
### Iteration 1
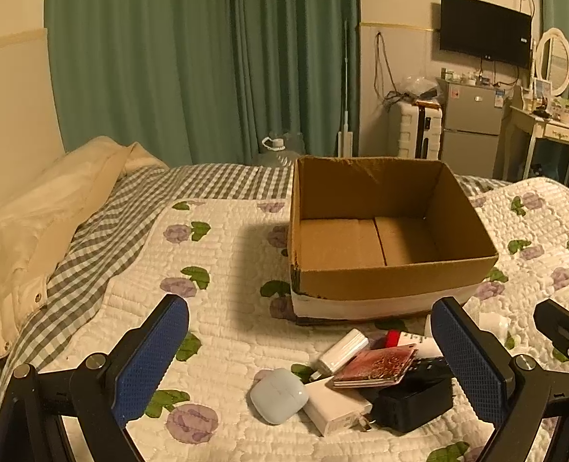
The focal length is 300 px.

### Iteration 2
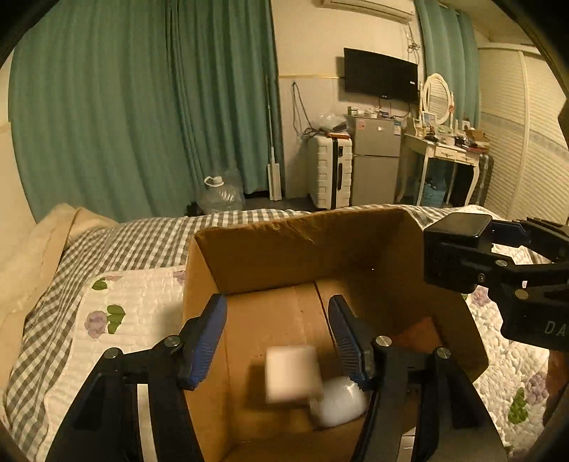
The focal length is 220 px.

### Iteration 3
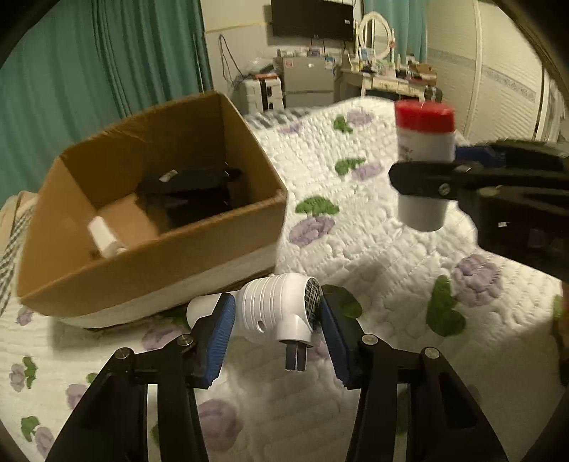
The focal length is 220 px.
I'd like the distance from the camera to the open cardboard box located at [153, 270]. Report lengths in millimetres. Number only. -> 113
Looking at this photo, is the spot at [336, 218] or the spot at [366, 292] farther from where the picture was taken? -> spot at [336, 218]
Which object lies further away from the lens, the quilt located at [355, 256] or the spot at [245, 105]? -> spot at [245, 105]
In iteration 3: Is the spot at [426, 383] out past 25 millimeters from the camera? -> yep
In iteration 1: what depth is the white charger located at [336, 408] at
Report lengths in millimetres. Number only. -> 229
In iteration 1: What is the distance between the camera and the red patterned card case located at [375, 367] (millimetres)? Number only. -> 247
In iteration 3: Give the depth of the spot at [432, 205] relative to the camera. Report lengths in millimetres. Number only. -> 99
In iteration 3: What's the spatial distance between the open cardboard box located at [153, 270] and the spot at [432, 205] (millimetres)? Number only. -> 165
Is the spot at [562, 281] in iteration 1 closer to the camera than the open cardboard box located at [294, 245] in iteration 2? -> nope
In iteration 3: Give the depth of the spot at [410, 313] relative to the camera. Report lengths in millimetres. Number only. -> 136
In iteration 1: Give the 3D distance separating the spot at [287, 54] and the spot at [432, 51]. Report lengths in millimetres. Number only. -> 1039
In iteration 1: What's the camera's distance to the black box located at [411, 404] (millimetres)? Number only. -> 211
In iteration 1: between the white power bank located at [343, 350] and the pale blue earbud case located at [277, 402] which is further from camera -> white power bank
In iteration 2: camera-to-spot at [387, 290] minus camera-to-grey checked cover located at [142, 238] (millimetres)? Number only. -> -112
